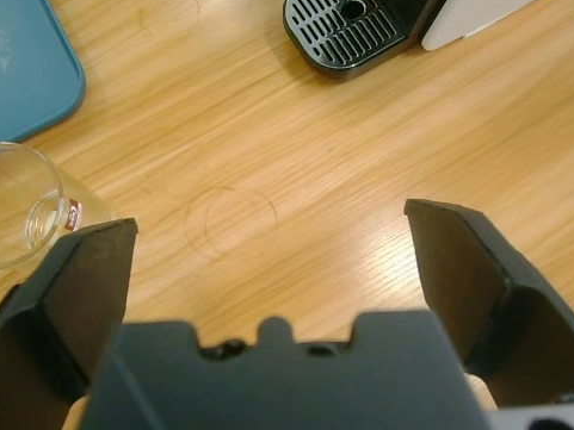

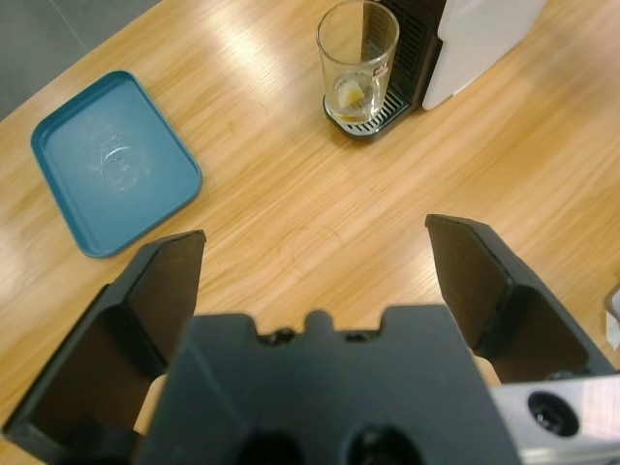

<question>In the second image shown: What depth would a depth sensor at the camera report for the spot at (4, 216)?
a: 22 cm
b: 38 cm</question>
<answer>b</answer>
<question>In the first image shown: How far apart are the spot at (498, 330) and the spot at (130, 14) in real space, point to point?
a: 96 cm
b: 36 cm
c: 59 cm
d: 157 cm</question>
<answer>b</answer>
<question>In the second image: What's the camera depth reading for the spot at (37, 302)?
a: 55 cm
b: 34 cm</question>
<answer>b</answer>
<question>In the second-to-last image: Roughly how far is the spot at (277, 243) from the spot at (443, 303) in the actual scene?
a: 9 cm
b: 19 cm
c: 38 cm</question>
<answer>b</answer>
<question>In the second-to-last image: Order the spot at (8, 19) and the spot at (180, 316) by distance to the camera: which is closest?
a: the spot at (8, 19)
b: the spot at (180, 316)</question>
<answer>b</answer>
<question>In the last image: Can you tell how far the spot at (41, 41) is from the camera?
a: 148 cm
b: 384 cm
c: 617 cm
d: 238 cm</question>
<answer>a</answer>
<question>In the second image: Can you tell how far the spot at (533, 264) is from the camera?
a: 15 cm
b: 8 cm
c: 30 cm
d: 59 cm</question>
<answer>c</answer>
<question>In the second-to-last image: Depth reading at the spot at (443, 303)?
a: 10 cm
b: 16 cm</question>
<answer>a</answer>
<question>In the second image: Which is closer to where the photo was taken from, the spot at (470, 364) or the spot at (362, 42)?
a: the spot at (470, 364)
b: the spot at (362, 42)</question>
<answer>a</answer>
